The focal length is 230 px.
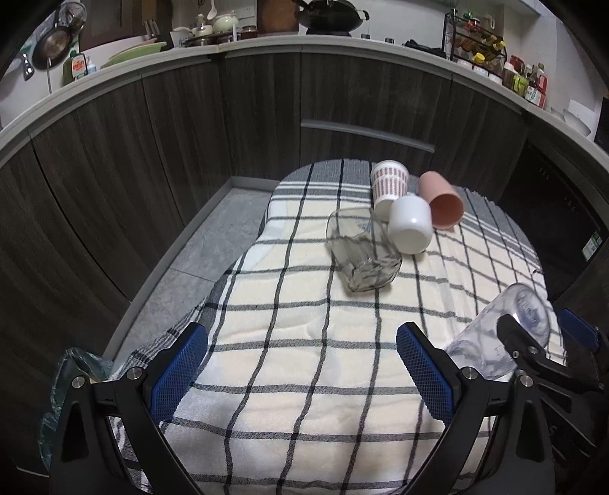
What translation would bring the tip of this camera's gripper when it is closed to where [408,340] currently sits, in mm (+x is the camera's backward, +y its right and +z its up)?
(31, 51, -5)

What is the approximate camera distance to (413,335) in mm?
96

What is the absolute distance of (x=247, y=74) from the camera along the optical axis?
771mm

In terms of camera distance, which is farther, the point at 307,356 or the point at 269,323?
the point at 269,323

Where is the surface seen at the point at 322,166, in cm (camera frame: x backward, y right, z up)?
(-49.3, 4.6, 20.4)

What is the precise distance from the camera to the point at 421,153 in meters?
0.855

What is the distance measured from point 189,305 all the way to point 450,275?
2.765 feet

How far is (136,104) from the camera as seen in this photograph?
468 mm

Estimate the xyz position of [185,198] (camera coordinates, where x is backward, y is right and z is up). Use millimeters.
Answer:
(-898, -500, 259)

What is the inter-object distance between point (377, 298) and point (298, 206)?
0.674 ft

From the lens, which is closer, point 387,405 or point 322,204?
point 387,405

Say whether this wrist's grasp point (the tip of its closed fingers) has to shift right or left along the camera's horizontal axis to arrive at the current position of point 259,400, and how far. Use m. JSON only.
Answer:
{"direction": "left", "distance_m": 0.040}

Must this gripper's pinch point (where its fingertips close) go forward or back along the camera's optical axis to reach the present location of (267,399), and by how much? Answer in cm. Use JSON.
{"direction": "forward", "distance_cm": 6.6}

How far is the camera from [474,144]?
72.0 cm

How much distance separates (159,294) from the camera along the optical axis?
0.821 metres

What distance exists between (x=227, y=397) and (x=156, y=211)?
0.780m

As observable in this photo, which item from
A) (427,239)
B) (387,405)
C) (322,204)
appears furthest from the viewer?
(322,204)

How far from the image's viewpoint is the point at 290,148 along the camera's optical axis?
1025 millimetres

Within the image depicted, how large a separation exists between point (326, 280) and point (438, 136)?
90.6cm

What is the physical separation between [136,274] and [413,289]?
855 millimetres

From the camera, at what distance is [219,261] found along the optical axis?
3.141ft

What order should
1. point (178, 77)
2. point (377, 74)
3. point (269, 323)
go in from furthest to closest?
point (377, 74), point (178, 77), point (269, 323)

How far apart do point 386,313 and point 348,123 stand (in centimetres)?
88.4

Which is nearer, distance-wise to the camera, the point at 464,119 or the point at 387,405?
the point at 387,405

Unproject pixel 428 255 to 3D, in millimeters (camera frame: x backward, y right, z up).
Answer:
(-327, 198, 5)

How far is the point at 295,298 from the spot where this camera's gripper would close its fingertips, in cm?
14.5

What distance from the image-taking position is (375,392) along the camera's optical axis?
20.0cm
